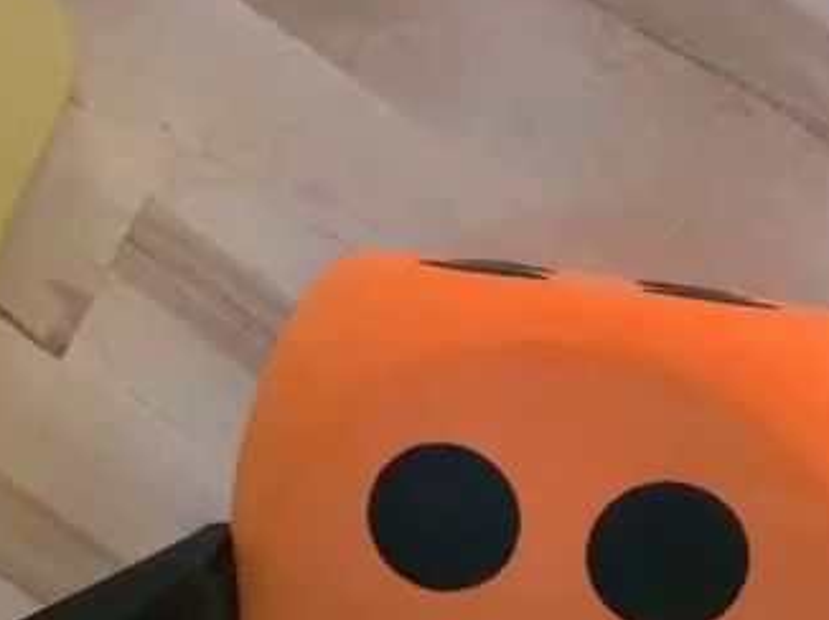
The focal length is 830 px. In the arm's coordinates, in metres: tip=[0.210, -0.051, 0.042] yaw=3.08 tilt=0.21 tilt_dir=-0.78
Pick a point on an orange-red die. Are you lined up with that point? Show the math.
Orange-red die: pixel (570, 517)
Where the gripper would land: (570, 573)
Error right in the picture ~ 0.000 m
Error up in the picture ~ 0.013 m
Picture right, in the arm's axes = (cos(yaw), sin(yaw)) = (cos(3.08), sin(3.08)) = (-0.998, 0.062)
Picture up, in the arm's axes = (-sin(yaw), cos(yaw)) = (-0.062, -0.998)
Move = error right * picture right + error up * picture up = 0.000 * (-0.998, 0.062) + 0.013 * (-0.062, -0.998) = (-0.001, -0.013) m
Target = tip + move = (0.210, -0.051) + (-0.001, -0.013) = (0.209, -0.064) m
Distance to move = sqrt((-0.001)**2 + (-0.013)**2) = 0.013 m
Lined up (within 0.02 m)? 0.013 < 0.02, so yes
